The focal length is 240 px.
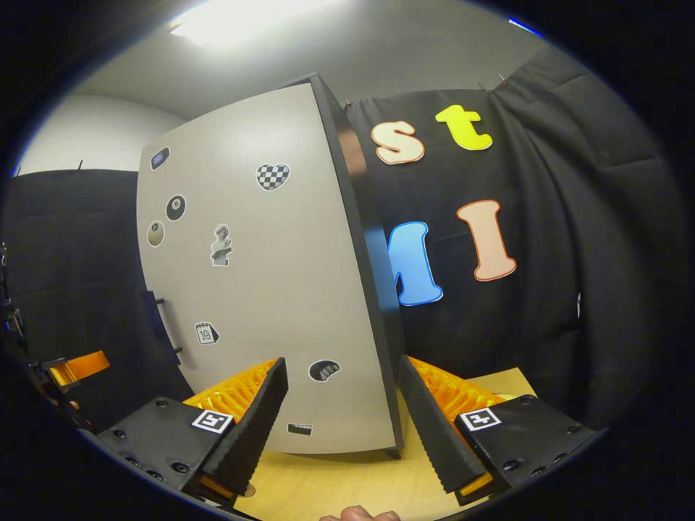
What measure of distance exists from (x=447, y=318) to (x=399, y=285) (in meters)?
0.22

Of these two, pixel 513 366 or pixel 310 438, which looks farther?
pixel 513 366

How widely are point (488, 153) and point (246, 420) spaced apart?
103.5 cm

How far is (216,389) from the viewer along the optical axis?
0.292 ft

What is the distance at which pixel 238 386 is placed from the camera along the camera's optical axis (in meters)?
0.10

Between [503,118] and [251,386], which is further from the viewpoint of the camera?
[503,118]

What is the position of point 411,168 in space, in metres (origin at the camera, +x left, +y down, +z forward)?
(-0.236, -0.382, 0.770)

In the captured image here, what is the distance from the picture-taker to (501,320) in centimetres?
66.8

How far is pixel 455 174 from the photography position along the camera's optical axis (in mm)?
734

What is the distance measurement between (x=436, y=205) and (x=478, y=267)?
0.922 feet

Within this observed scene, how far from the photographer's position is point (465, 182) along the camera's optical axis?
725 millimetres

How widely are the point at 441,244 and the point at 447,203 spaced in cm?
16.9

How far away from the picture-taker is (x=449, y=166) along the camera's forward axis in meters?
0.74

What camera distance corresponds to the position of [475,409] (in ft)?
0.24

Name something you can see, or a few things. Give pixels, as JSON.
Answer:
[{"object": "handle", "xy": [161, 331]}]

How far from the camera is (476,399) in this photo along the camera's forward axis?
0.08 metres

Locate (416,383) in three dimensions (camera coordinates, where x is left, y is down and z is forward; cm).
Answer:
(-3.8, 7.6, 10.6)
